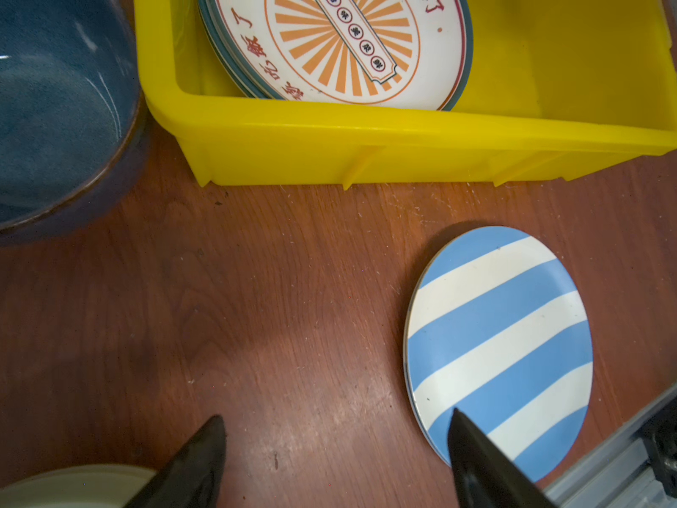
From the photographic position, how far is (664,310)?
34.7cm

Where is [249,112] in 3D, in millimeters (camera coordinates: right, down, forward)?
(-36, -52, 116)

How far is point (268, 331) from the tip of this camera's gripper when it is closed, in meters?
0.117

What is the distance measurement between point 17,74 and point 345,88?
19.7 cm

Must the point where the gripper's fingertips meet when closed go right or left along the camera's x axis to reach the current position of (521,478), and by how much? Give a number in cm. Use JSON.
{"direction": "right", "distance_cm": 4.3}

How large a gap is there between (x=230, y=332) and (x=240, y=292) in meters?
0.025

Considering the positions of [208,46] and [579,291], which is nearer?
[208,46]

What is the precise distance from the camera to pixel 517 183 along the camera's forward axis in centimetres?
29.8

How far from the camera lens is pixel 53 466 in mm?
153

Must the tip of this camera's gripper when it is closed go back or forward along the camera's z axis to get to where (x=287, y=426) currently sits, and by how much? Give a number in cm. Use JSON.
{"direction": "forward", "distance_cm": 10.1}

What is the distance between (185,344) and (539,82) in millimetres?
413

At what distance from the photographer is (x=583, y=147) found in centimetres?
19.2

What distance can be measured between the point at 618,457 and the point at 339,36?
18.14 inches

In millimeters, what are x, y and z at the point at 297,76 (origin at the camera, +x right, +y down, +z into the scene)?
(-30, -118, 208)

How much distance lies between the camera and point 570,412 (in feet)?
0.853

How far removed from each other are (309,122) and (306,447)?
0.630 ft

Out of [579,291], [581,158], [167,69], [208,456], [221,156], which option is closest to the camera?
[208,456]

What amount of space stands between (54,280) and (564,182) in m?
0.455

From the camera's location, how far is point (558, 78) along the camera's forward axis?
0.301 meters

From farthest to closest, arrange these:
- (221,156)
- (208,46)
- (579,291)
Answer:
(579,291)
(208,46)
(221,156)

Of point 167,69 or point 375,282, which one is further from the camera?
point 375,282

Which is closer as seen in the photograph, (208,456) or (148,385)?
(208,456)

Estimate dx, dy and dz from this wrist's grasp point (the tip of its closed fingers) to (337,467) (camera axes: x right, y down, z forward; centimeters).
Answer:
(0.0, 8.9, 10.7)

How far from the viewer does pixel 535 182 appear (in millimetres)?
307

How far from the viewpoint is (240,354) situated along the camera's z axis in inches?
7.53

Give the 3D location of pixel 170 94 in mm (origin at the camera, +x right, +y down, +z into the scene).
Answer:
(-63, -55, 109)

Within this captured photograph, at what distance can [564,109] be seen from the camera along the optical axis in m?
0.297
